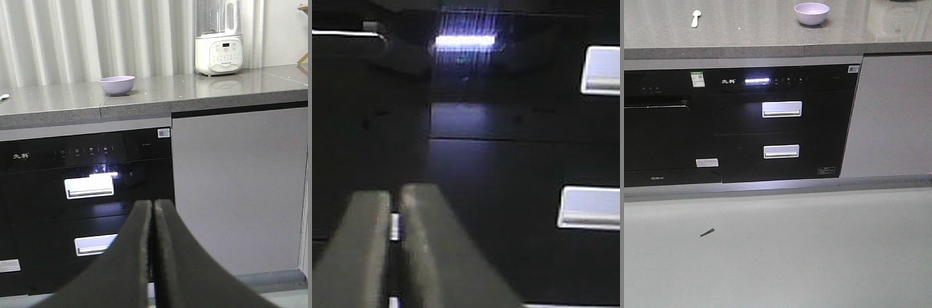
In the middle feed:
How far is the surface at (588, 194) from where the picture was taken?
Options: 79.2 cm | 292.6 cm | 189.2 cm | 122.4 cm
122.4 cm
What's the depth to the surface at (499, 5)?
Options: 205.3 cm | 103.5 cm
103.5 cm
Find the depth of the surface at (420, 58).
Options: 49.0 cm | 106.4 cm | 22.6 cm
106.4 cm
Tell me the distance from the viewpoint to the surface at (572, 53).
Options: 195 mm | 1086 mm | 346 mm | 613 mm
1086 mm
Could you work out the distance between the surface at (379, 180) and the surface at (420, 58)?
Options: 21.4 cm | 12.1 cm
21.4 cm
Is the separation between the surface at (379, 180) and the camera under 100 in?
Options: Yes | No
Yes
